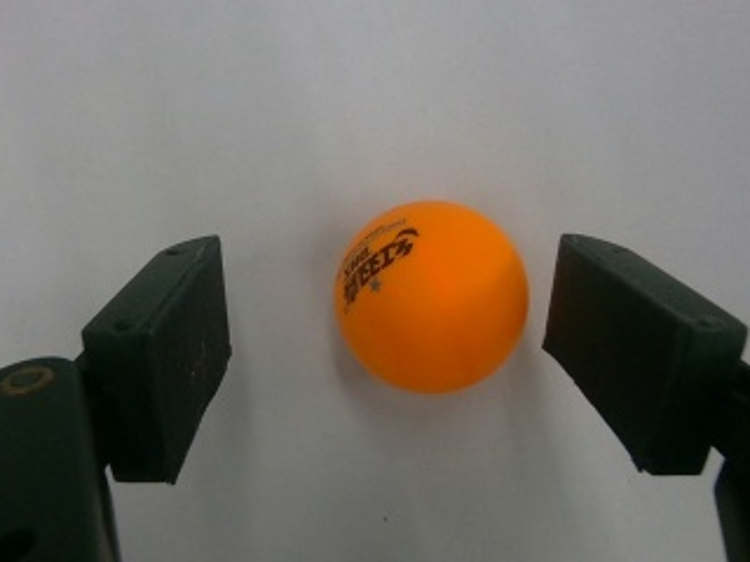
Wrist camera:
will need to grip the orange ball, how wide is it From the image, the width of the orange ball is estimated at 0.04 meters.
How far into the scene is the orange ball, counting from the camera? In camera coordinates, the orange ball has a depth of 0.09 meters.
